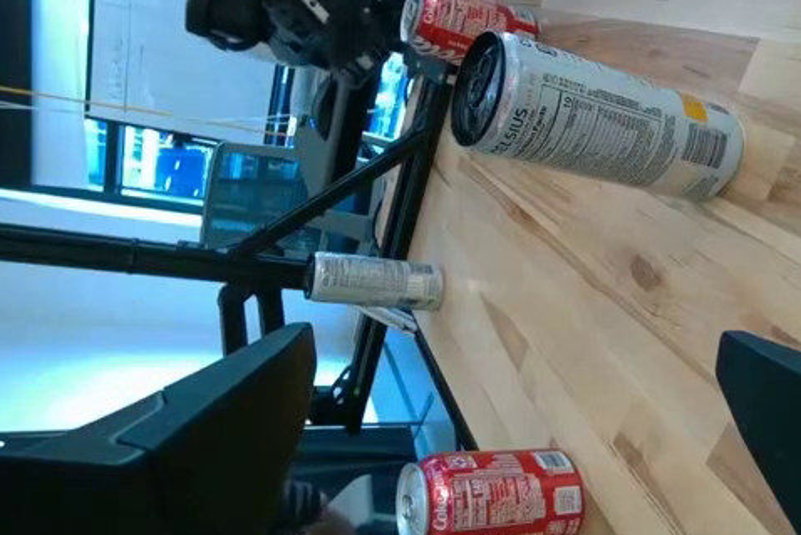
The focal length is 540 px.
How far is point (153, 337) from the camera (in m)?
3.09
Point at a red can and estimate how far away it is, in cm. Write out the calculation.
Position in the image: (488, 502)
Edge pixels: (397, 508), (582, 499)
Span in pixels = √((582 - 397)² + (508 - 499)²) = 185 px
Physical span ≈ 13.0 cm
Depth = focal length × physical span / span in pixels = 540 × 13.0 / 185 = 37.9 cm
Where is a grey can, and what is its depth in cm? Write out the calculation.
Position in the image: (351, 280)
Edge pixels: (305, 274), (443, 290)
Span in pixels = √((443 - 305)² + (290 - 274)²) = 139 px
Physical span ≈ 16.4 cm
Depth = focal length × physical span / span in pixels = 540 × 16.4 / 139 = 63.7 cm
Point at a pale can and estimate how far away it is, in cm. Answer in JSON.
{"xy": [552, 111], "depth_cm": 24.9}
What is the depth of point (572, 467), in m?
0.40
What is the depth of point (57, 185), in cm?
290.7
